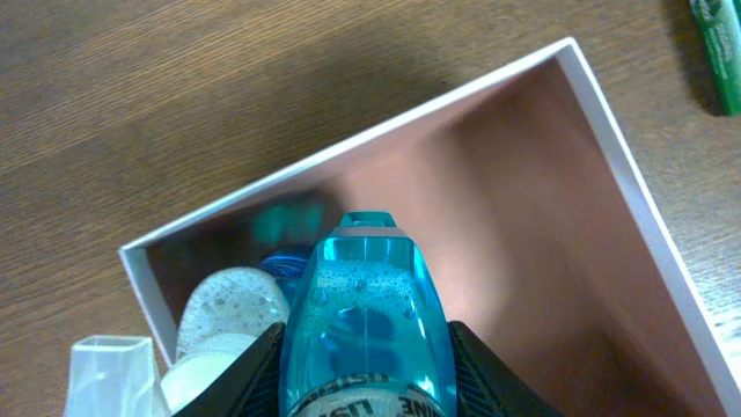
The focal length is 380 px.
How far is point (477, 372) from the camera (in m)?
0.07
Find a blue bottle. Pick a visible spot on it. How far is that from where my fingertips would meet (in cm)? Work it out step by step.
Where the fingertips would meet: at (367, 341), depth ~ 9.5 cm
Blue bottle: at (366, 355), depth ~ 7.2 cm
Forward = object depth - fingertip depth = 7.2 - 9.5 = -2.3 cm
Right of the fingertips ~ 0.0 cm
Down from the fingertips ~ -0.6 cm
Distance = sqrt(forward**2 + right**2 + down**2) = sqrt((-2.3)**2 + 0.0**2 + (-0.6)**2) = 2.4 cm
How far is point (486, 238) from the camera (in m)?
0.23
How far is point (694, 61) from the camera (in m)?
0.22
